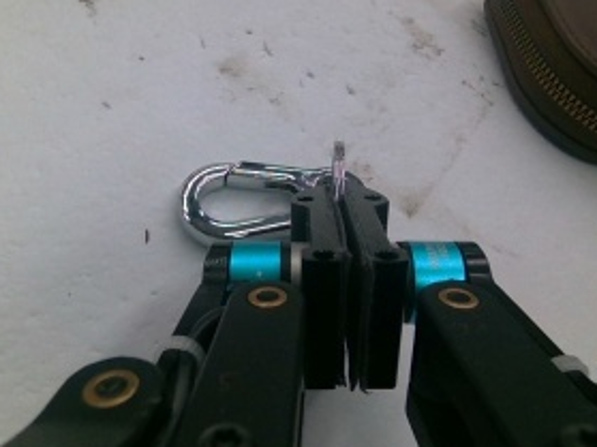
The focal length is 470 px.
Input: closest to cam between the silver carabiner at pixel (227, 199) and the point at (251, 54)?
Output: silver carabiner at pixel (227, 199)
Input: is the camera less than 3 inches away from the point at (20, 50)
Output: No
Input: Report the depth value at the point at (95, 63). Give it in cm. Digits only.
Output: 13.4
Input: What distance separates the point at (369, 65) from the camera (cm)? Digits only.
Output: 16.1
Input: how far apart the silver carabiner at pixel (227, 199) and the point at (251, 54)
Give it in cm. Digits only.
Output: 5.6
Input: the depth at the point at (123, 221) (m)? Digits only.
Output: 0.113
